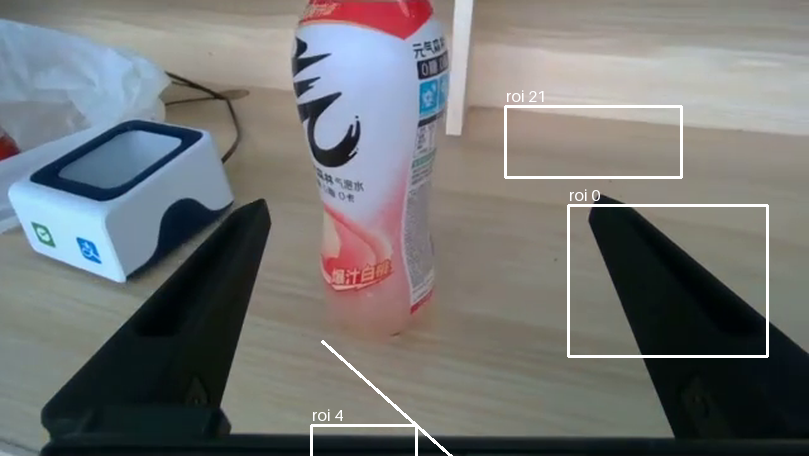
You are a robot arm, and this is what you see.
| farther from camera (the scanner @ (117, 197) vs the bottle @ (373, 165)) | the scanner |
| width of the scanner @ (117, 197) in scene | 14.5 centimeters |
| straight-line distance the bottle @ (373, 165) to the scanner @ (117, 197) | 19.0 centimeters |
